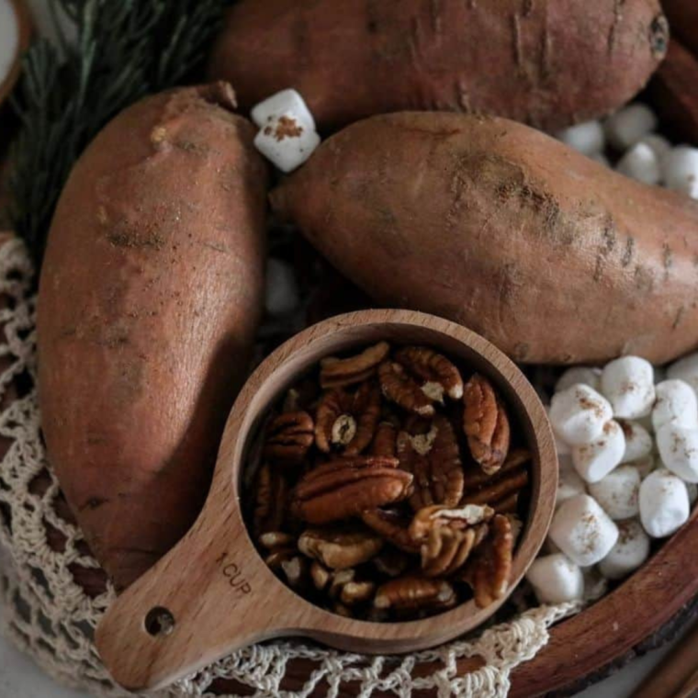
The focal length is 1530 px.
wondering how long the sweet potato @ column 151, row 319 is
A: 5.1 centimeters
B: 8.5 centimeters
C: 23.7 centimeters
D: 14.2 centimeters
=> D
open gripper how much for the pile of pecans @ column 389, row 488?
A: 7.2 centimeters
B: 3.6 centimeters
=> A
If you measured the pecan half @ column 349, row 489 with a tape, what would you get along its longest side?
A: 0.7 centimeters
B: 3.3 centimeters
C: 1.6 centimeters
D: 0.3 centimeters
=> B
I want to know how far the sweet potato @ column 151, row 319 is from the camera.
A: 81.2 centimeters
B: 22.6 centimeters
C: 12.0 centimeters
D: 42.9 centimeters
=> D
